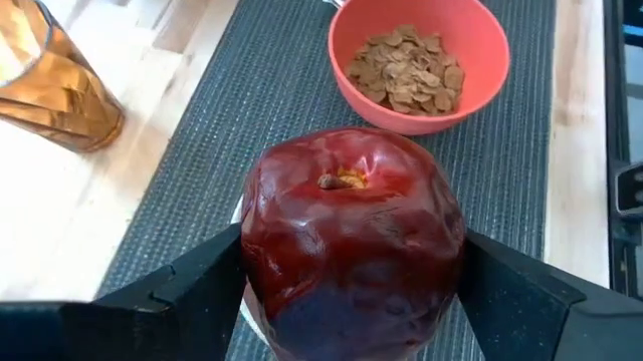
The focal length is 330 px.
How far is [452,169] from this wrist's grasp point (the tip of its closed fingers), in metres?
0.239

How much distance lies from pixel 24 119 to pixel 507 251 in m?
0.316

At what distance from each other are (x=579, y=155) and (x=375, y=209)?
0.354 metres

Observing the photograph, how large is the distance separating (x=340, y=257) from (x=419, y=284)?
0.021 m

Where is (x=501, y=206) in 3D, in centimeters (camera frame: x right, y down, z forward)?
(16.8, 2.1, 30.5)

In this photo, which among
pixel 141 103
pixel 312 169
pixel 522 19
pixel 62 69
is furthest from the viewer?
pixel 522 19

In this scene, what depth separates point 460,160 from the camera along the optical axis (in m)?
0.321

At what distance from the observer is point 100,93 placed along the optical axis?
286 mm

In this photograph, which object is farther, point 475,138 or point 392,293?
point 475,138

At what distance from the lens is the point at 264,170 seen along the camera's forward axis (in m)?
0.087

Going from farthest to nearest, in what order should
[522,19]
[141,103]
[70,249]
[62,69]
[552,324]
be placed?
1. [522,19]
2. [141,103]
3. [70,249]
4. [62,69]
5. [552,324]

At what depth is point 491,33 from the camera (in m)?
0.281

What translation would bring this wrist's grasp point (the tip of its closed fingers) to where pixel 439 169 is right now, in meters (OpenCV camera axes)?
(0.023, -0.023, -0.017)

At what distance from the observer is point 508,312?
0.247 feet

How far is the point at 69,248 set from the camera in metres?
0.287

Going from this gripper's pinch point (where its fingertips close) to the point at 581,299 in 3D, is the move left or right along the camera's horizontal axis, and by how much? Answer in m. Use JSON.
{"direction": "right", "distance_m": 0.038}

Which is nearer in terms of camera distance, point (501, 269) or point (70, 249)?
point (501, 269)

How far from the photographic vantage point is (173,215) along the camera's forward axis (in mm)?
298

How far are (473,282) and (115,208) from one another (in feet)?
1.035

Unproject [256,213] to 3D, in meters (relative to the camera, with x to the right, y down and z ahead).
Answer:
(-0.017, 0.007, 0.082)

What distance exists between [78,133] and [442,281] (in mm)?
321

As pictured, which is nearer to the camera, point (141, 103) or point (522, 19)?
point (141, 103)

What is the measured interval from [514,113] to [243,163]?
286mm

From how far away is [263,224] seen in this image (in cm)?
7.9

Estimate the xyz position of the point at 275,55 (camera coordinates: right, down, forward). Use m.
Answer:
(-0.053, -0.143, 0.361)

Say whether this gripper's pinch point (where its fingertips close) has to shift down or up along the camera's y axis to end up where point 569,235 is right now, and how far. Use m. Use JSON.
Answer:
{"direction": "down", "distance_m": 0.029}

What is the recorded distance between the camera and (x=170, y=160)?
31.6cm
